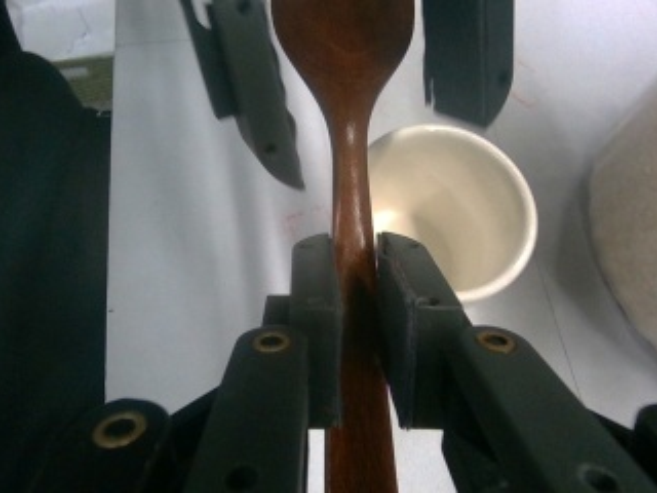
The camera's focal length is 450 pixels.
- Where along the depth axis is the spot at pixel <653, 38>, counting from the camera (mm)? Say it as you would aloud.
- two hundred seventy-two millimetres
- Where along the depth axis is the spot at pixel <37, 411>, counting from the camera (mm)? Say it as you would aloud.
- two hundred forty-one millimetres
- Where along the depth axis is the spot at pixel <497, 196>, counting from the camera (mm)? Say it as you would aloud.
- one hundred fifty-seven millimetres
- Where along the depth axis is the spot at pixel <79, 358>, counting from the camera (mm)? Say it as you would aloud.
- two hundred fifty-three millimetres
- Where along the depth axis is the spot at pixel <60, 77>, counting from the camera (mm)? Say it as you would aloud.
- three hundred twenty millimetres
- Where along the depth axis is the spot at pixel <163, 344>, counting from the camera (mm)? Say it as you would aloud.
- one hundred ninety millimetres
